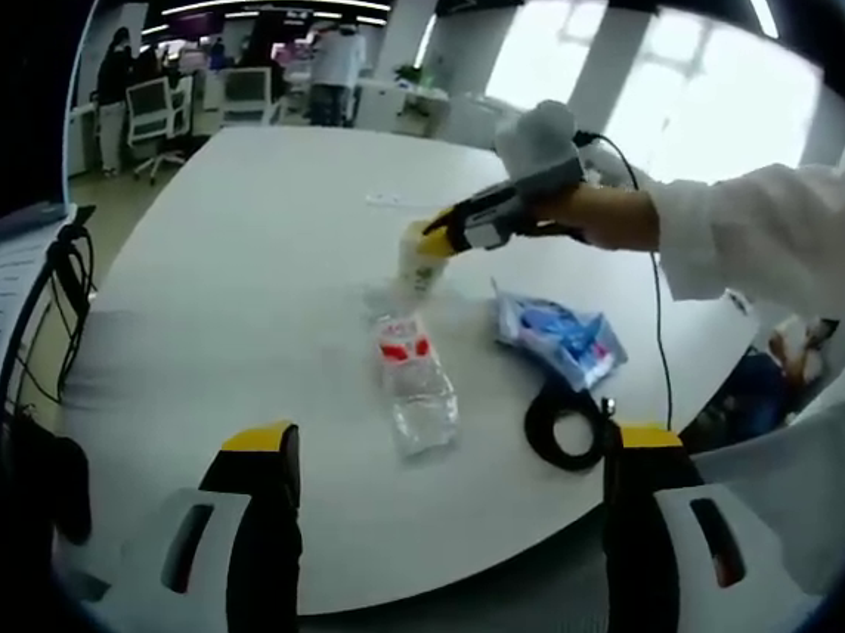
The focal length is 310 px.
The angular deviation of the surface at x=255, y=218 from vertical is 90 degrees.
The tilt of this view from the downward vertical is 46 degrees.
